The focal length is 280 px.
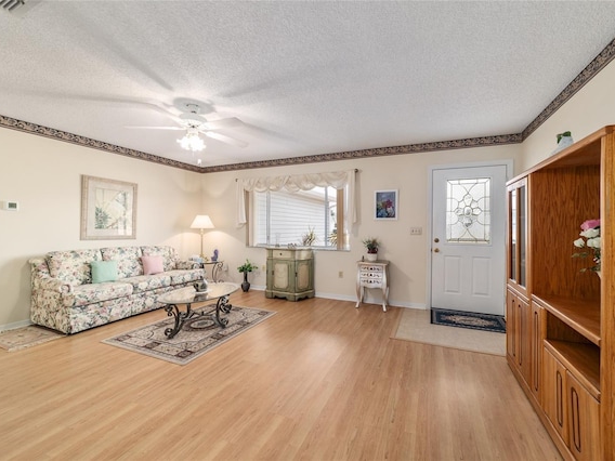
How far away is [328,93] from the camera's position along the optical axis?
8.58 ft

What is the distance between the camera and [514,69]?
214 centimetres

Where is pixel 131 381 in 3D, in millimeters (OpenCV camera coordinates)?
(-1405, 1213, 2292)

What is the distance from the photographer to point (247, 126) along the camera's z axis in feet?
11.5

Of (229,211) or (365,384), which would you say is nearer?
(365,384)

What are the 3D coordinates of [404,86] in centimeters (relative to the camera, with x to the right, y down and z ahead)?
(87, -129, 243)

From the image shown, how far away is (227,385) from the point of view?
2206 millimetres

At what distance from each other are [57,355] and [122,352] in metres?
0.57

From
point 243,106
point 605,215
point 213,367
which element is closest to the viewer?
point 605,215

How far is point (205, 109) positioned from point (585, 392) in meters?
3.58

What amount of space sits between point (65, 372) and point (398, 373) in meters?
2.83

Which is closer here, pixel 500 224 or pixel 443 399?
pixel 443 399

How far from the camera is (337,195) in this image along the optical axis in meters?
4.77

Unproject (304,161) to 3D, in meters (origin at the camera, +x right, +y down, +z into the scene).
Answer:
(-0.03, -1.24, 4.97)

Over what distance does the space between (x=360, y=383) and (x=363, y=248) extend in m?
2.63

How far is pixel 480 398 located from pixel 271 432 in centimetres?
150

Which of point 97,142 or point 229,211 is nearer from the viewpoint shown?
point 97,142

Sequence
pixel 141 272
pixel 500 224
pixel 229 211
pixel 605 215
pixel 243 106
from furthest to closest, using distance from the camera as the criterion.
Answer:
pixel 229 211
pixel 141 272
pixel 500 224
pixel 243 106
pixel 605 215

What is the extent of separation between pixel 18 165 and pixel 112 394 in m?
3.26

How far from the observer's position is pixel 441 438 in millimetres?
1606

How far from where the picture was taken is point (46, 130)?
12.3 feet

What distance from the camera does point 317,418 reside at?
5.94 feet

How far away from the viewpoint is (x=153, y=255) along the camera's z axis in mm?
4766
